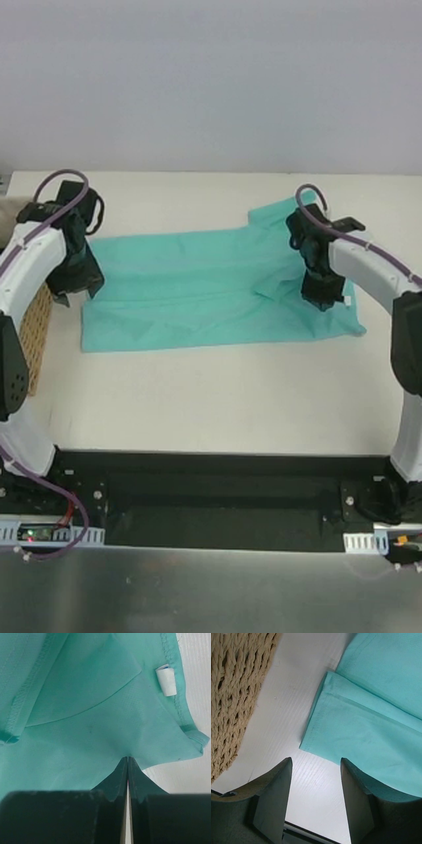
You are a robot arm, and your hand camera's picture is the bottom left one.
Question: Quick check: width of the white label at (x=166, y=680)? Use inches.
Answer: 0.6

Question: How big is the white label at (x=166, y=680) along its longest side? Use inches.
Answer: 1.2

